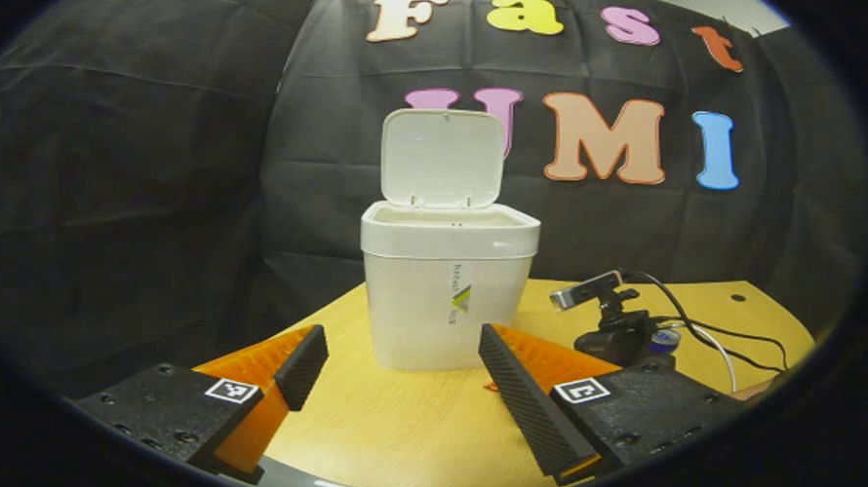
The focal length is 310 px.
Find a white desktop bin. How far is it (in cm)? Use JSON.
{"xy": [448, 299], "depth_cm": 35.1}
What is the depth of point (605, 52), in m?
0.626
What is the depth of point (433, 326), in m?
0.367
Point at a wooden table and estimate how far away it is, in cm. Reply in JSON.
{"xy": [409, 428], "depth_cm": 27.7}
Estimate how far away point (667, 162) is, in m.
0.606
